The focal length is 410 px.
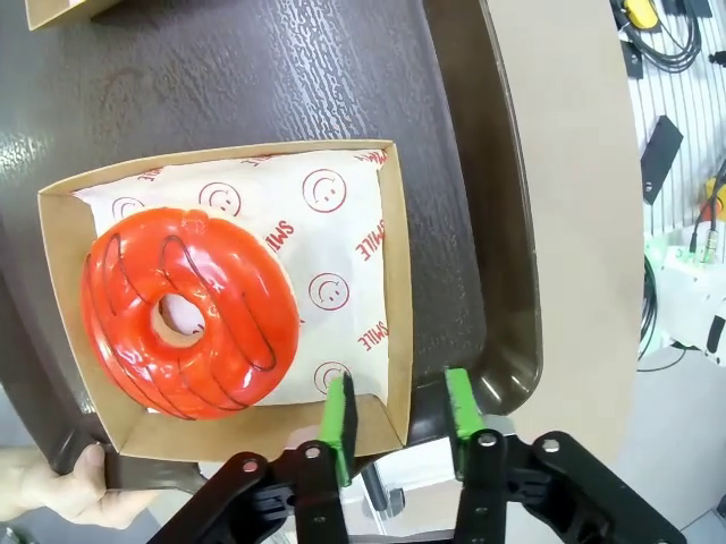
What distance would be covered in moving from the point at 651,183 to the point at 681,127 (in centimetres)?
14.2

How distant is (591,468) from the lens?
0.084 m

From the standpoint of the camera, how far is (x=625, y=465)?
67.64 inches

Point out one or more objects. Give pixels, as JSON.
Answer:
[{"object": "cardboard box", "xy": [391, 283]}]

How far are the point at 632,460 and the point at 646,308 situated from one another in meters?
1.748

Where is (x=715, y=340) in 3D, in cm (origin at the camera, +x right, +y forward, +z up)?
(52.8, 44.7, -9.4)

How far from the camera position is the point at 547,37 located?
1.157 feet

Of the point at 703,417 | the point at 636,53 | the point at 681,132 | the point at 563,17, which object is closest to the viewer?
the point at 563,17

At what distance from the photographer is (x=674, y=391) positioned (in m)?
1.585

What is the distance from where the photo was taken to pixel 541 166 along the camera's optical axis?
396mm

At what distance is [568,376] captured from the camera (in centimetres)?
48.6

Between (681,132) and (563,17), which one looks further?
(681,132)

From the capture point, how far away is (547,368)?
0.477m

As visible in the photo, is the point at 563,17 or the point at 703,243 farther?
the point at 703,243

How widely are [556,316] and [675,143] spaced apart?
41.1cm

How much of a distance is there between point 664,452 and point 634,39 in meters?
2.286

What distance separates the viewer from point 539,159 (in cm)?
39.4

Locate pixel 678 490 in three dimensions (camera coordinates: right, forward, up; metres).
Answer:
(2.153, 1.913, -1.444)
